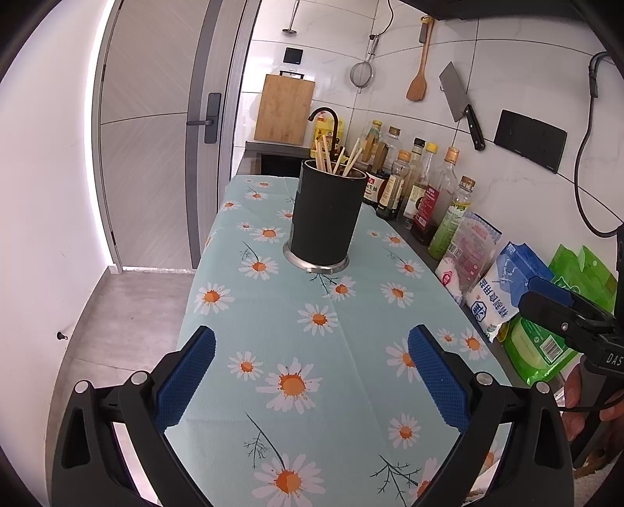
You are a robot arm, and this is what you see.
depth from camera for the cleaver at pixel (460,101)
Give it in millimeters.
Roughly 425mm.
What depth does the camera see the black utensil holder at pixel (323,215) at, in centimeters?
It's about 34.7cm away.
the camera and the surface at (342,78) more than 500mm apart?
yes
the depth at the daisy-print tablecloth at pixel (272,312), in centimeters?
Roughly 30.7cm.
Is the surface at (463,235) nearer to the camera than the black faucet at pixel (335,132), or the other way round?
The closer one is the surface at (463,235).
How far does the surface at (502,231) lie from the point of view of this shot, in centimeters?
38.3cm or so.
